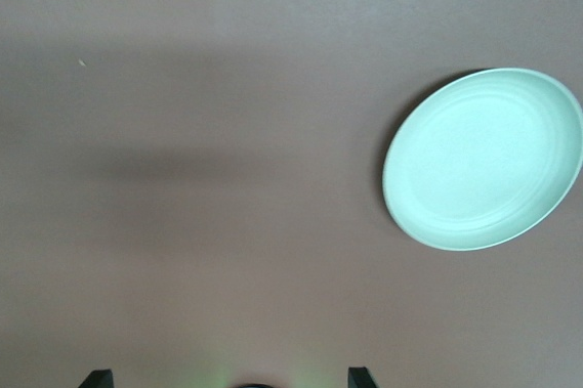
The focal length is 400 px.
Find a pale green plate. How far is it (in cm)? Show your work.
Position in the image: (484, 160)
Edge pixels: (483, 71), (483, 247)
Size in pixels = 247 - 71 = 176 px
Actual size: about 22.1 cm
Distance = focal length * actual size / size in pixels = 400 * 22.1 / 176 = 50.2 cm
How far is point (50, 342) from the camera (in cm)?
68.2
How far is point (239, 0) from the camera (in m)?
0.418
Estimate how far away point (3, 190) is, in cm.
54.7
